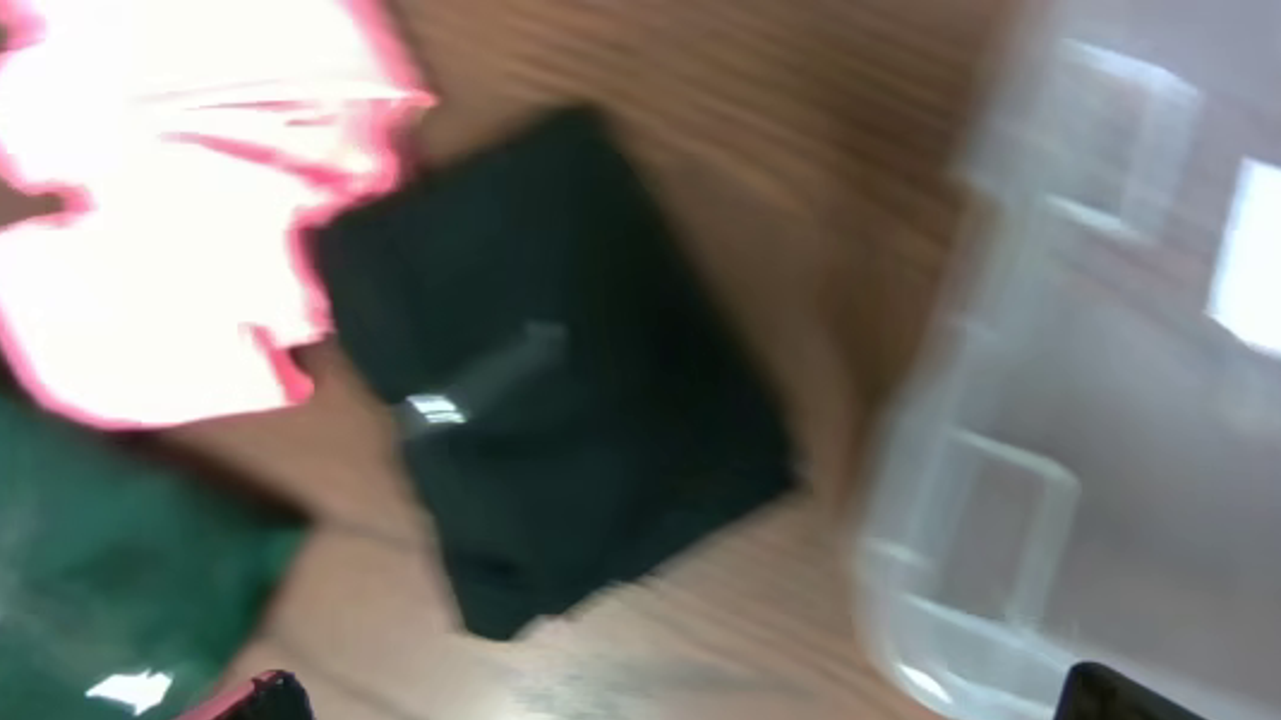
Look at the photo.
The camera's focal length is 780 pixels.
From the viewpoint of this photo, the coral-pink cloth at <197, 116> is 28 cm away.
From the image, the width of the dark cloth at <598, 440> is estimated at 12 cm.
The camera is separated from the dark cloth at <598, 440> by 27 cm.
